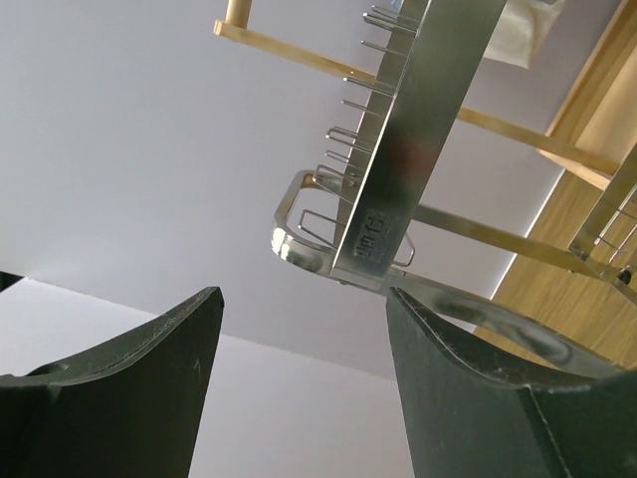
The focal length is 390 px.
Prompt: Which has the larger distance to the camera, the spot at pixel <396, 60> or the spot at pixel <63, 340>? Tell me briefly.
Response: Looks like the spot at pixel <63, 340>.

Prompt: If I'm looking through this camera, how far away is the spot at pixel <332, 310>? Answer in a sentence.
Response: The depth is 81.1 centimetres.

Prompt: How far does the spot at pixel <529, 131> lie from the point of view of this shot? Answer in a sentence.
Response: It's 52.1 centimetres away.

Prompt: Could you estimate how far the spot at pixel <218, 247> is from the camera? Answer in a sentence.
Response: It's 77.4 centimetres away.

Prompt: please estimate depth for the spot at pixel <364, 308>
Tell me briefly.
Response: Depth: 80.4 centimetres.

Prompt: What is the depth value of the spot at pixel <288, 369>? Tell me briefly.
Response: Around 80.3 centimetres.

